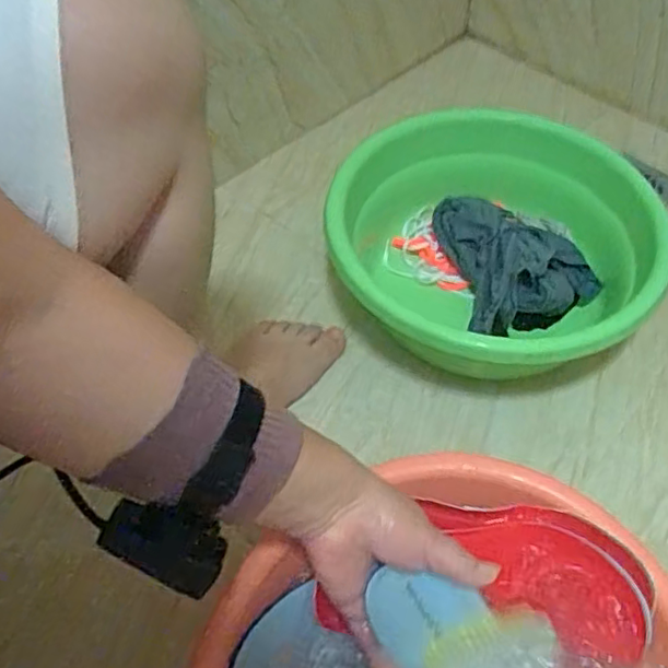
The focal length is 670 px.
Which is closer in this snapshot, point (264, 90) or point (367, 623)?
point (367, 623)

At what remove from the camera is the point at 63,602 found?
612mm

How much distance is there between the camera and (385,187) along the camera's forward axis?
77.0cm

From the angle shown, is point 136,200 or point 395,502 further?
point 395,502

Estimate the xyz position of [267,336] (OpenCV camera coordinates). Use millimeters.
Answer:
(-69, 0, 753)

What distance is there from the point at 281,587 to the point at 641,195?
1.826ft

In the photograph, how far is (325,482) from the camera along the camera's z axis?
432 millimetres

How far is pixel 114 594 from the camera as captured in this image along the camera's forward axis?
0.617 metres

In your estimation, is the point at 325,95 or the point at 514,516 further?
the point at 325,95

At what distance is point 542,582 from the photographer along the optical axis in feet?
1.651

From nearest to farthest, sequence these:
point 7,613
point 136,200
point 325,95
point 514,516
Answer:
point 136,200, point 514,516, point 7,613, point 325,95

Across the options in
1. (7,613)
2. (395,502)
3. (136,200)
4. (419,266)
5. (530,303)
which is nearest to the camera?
(136,200)

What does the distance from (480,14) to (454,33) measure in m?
0.058

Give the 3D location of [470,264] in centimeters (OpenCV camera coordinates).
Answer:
(16.5, -8.5, 78.2)

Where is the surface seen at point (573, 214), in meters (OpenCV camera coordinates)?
(0.295, -0.147, 0.784)

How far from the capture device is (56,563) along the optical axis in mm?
622

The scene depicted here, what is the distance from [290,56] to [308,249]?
10.22 inches

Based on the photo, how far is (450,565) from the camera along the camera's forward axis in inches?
17.48

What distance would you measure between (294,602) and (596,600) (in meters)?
0.221

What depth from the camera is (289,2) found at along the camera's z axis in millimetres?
824

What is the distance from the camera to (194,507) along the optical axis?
1.343 feet

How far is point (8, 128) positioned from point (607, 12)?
37.11 inches

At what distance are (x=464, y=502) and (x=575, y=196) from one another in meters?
0.429
